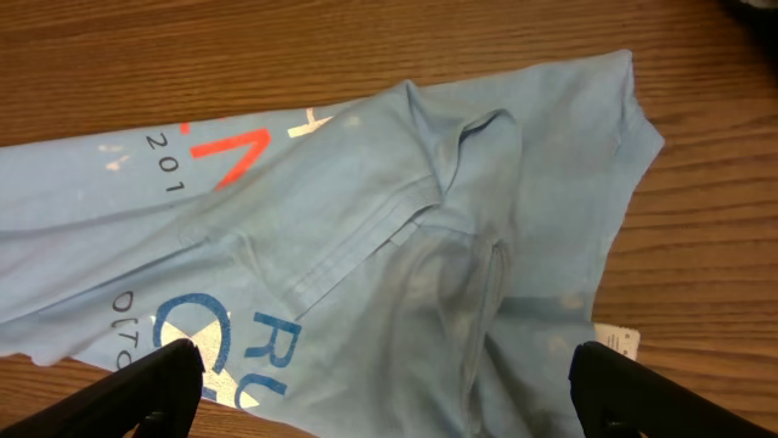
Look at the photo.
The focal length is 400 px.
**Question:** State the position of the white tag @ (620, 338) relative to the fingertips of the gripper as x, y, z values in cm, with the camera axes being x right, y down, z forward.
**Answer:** 12.3, 2.9, 11.0

